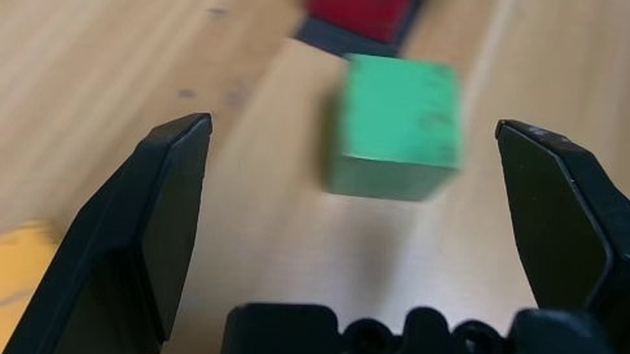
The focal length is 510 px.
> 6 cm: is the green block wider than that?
no
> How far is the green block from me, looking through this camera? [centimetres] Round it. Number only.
17
